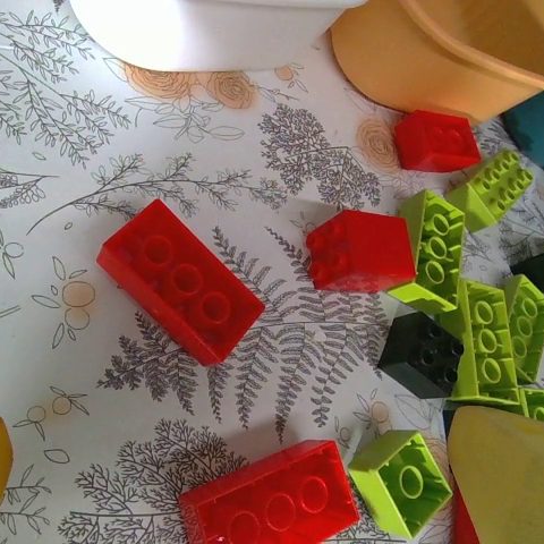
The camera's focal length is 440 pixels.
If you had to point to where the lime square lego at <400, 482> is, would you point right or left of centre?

right

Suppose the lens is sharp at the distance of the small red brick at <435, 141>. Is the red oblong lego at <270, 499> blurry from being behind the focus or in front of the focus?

in front of the focus

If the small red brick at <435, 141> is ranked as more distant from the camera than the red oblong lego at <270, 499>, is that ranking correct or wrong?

correct

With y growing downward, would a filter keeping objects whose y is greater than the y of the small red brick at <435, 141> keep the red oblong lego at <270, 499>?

yes

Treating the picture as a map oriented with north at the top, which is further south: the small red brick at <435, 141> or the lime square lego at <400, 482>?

the lime square lego

